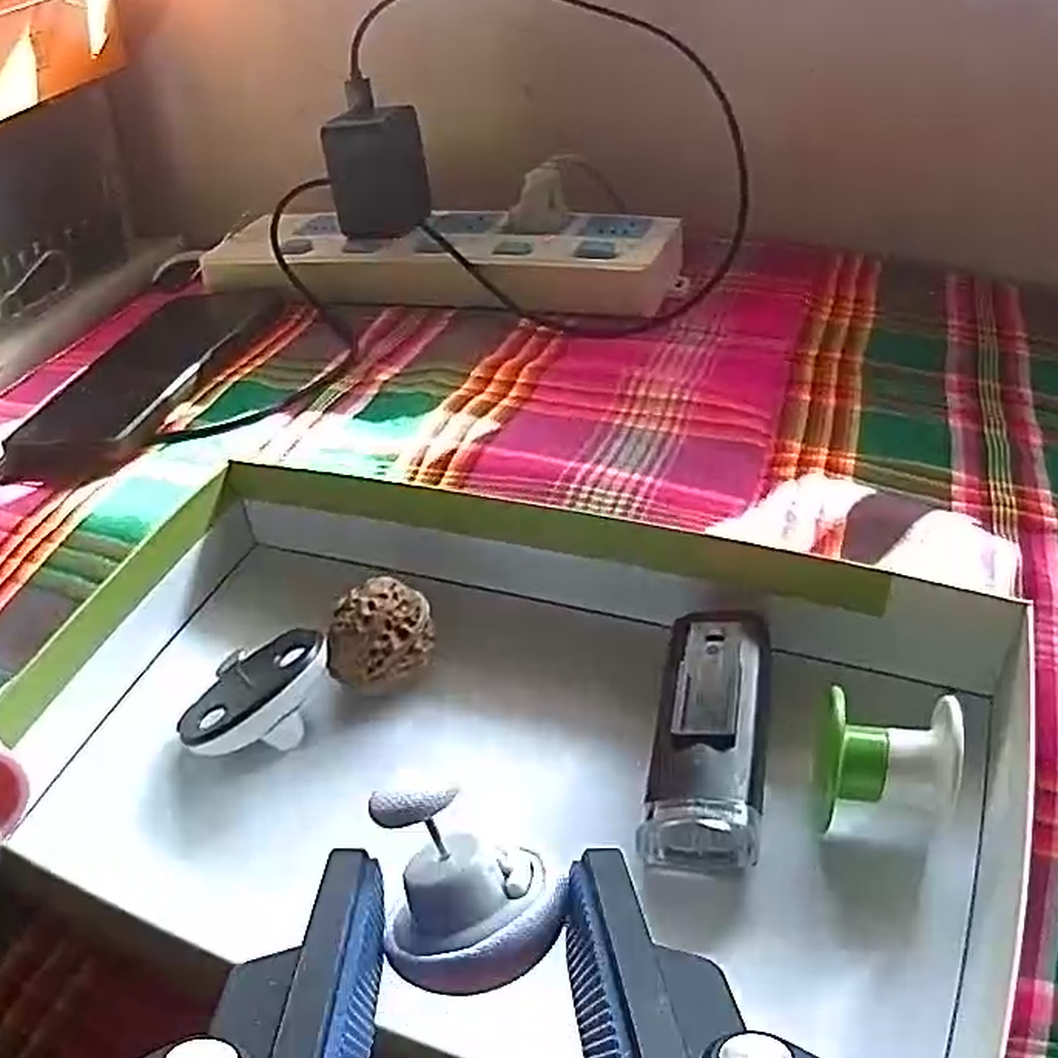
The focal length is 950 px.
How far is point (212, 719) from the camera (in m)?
0.239
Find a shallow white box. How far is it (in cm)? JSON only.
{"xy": [981, 997], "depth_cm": 15.6}
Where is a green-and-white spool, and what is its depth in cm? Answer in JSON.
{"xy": [889, 758], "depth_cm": 19.1}
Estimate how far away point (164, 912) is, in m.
0.216
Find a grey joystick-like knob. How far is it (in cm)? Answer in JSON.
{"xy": [464, 896], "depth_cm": 11.3}
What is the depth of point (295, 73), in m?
0.511
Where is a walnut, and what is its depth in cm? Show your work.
Location: (383, 630)
Endpoints: (380, 574), (380, 685)
Span in the image = 685 - 574 = 111 px
Actual span ≈ 2.9 cm
Depth = focal length · actual span / span in the image = 950 · 2.9 / 111 = 24.8 cm
